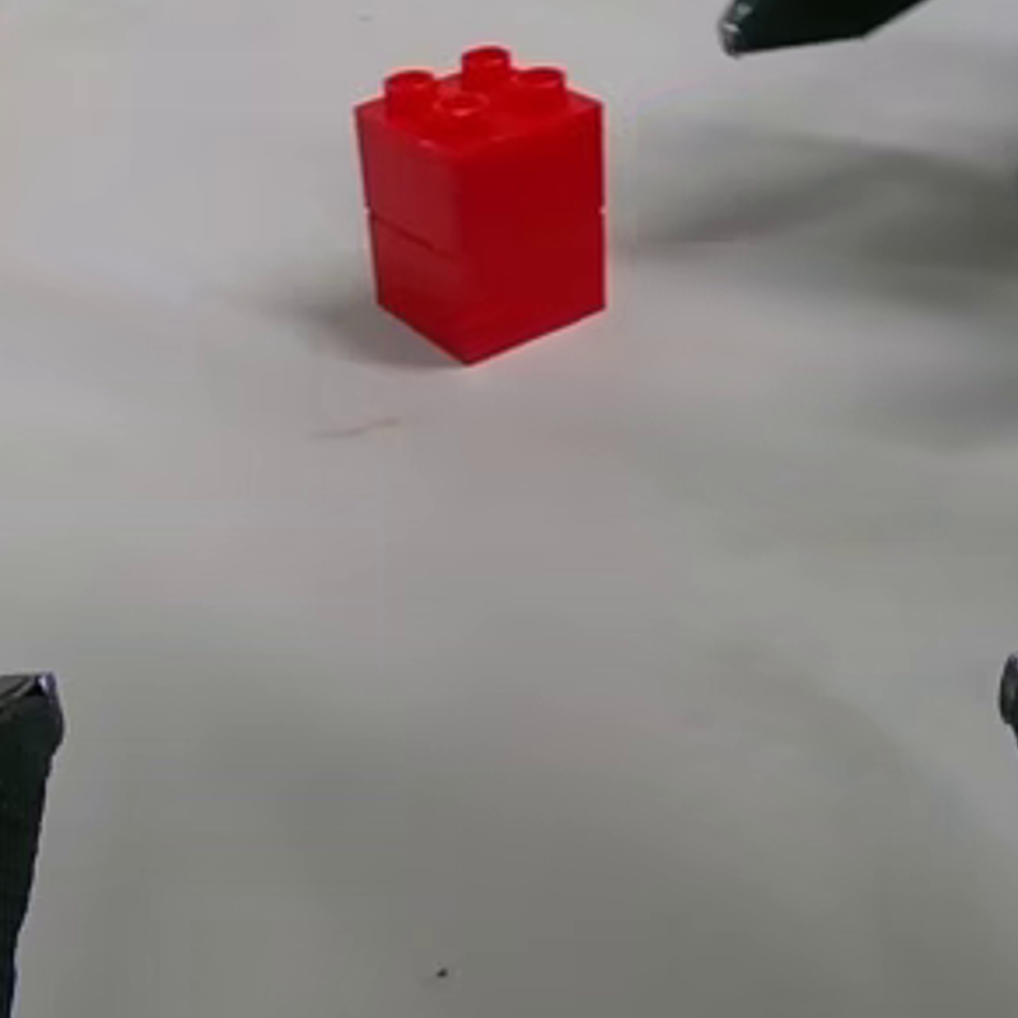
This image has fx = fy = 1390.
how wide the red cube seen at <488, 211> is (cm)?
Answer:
4.0cm.
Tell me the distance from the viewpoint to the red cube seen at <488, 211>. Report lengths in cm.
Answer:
21.5cm.
